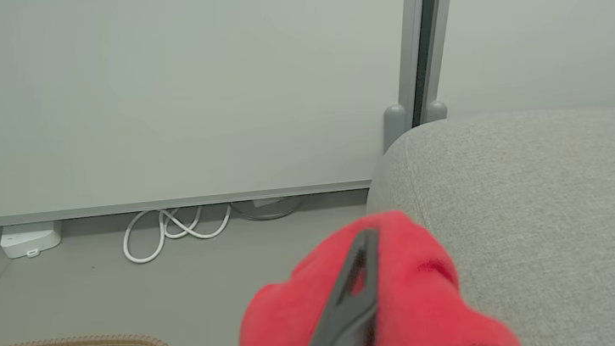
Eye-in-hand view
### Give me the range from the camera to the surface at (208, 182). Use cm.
It's roughly 82.0 centimetres from the lens.

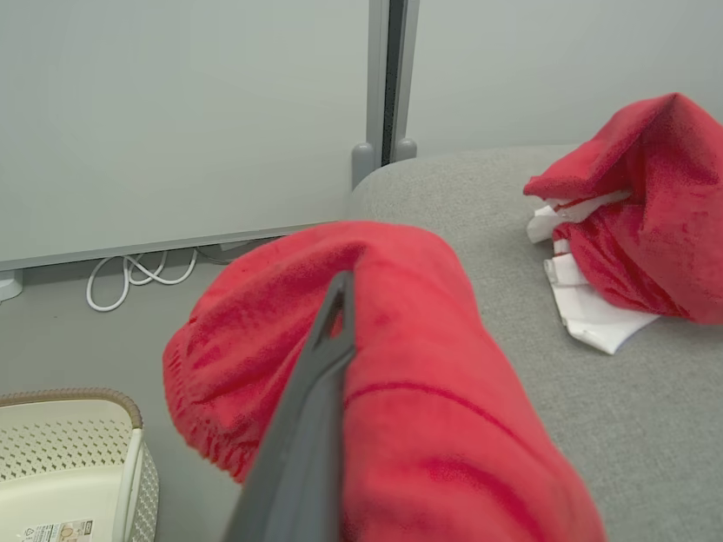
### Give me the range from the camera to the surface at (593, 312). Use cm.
It's roughly 27.7 centimetres from the lens.

